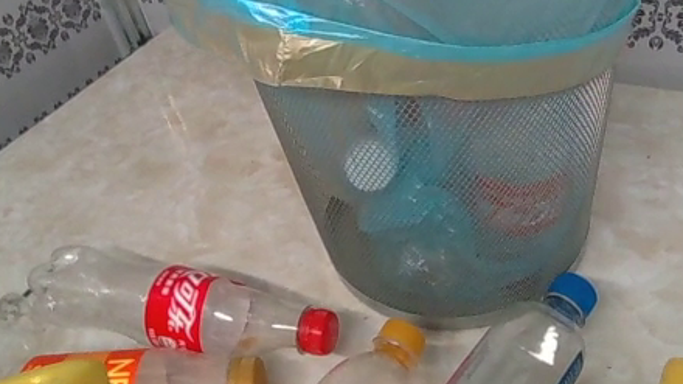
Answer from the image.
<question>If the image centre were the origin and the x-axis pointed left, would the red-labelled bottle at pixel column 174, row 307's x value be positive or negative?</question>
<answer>positive</answer>
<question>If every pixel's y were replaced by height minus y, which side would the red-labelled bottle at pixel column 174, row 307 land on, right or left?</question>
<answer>left</answer>
